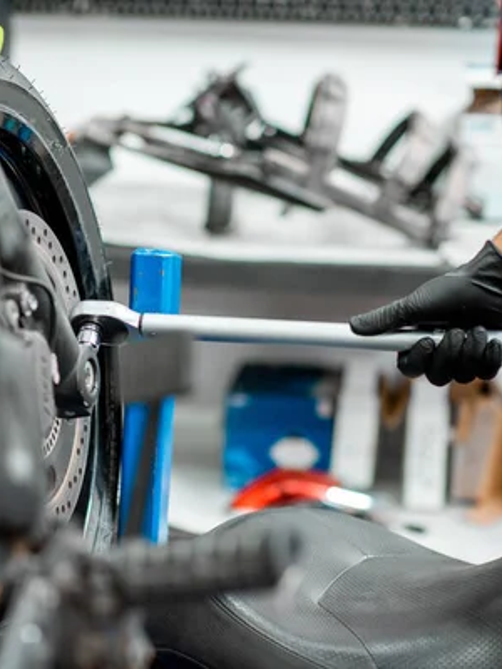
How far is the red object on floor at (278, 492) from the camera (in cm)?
186.1
